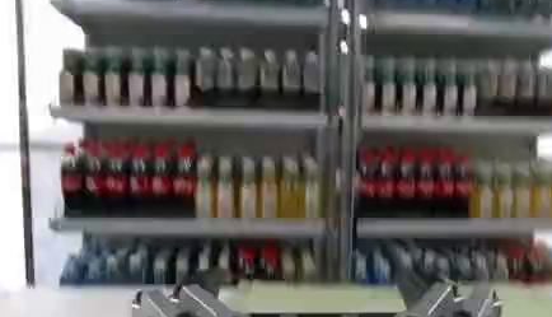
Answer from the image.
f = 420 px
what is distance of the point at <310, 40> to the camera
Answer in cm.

161.0

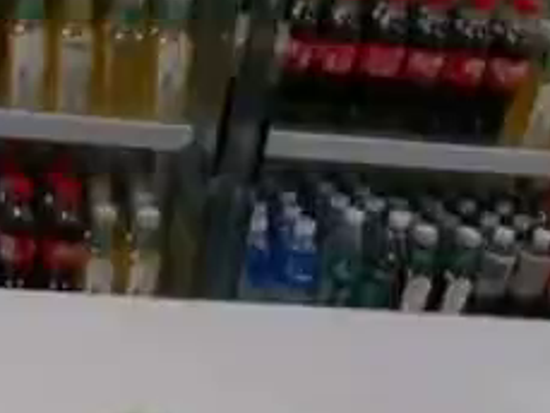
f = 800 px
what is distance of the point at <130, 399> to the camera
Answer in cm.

41.4

